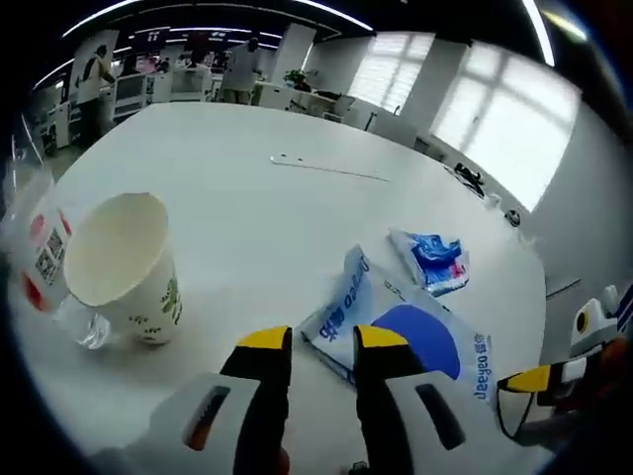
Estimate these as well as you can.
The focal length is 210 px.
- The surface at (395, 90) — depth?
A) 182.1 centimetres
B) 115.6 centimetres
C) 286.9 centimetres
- C)
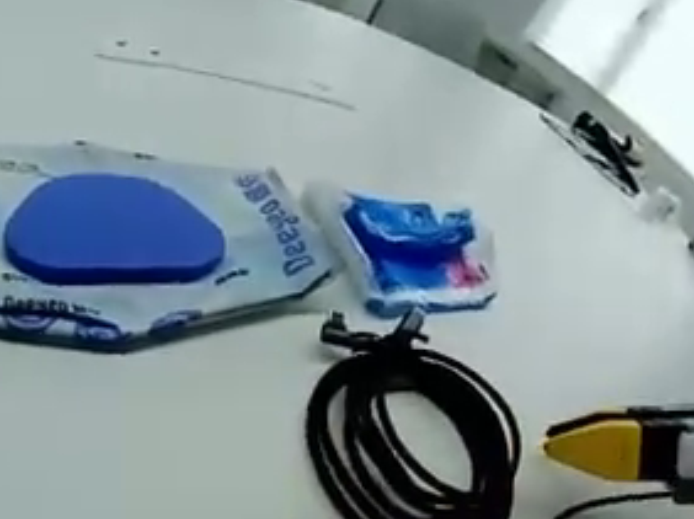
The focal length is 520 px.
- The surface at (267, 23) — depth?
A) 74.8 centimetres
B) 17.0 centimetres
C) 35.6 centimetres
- A)
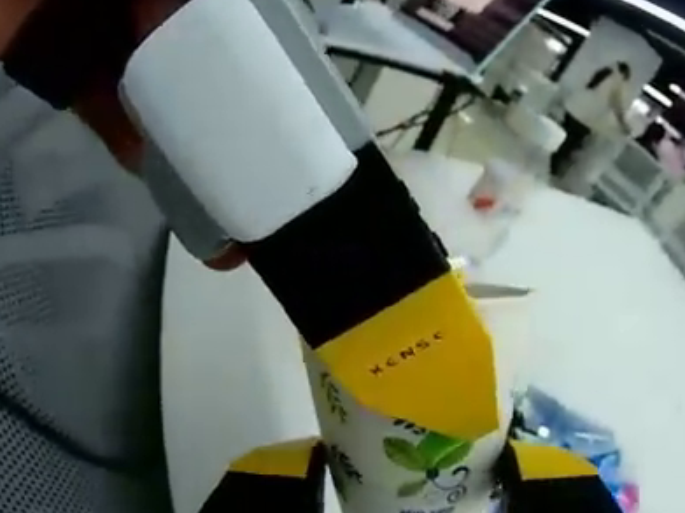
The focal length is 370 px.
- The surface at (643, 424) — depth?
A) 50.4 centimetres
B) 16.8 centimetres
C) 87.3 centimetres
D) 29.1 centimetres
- D)
